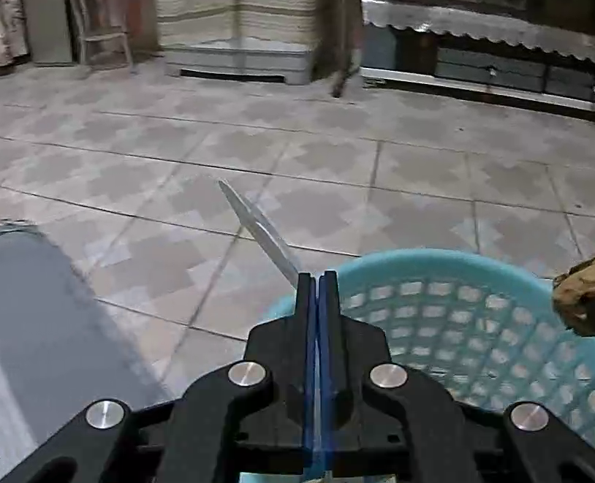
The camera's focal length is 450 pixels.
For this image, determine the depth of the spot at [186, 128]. about 1.594 m
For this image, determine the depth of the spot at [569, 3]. about 1.444 m
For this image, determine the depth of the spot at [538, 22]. about 1.545 m
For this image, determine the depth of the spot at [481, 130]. about 1.590 m
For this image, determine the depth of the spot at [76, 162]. about 1.404 m
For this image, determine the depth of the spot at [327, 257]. about 1.069 m
